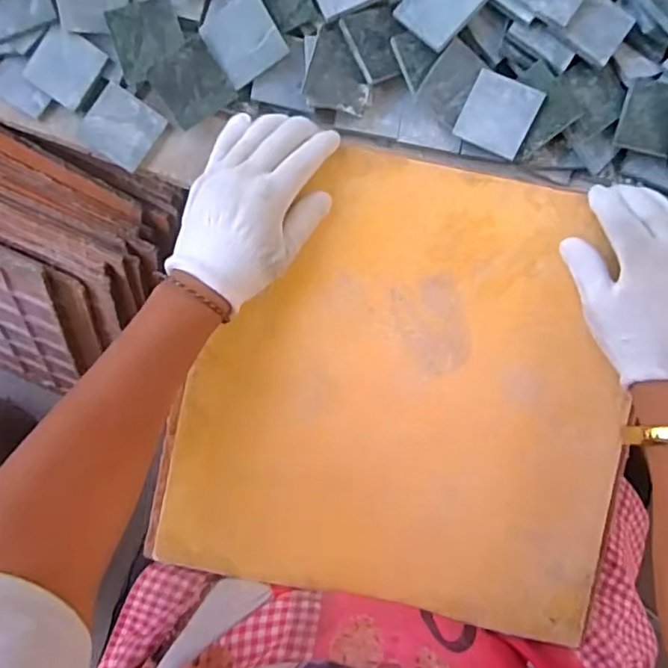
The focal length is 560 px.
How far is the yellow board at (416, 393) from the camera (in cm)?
41.1
